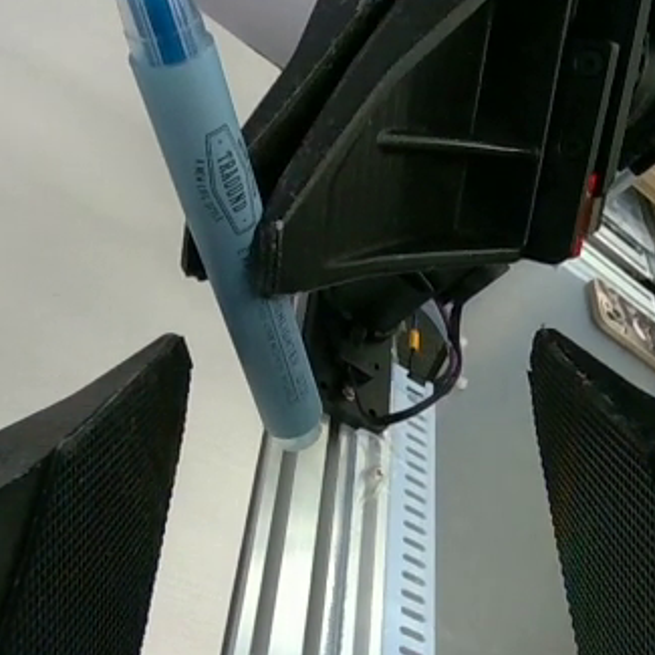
tool tip to the thin blue plastic pen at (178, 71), distance please
No need to be exact. Answer: It measures 71 mm.
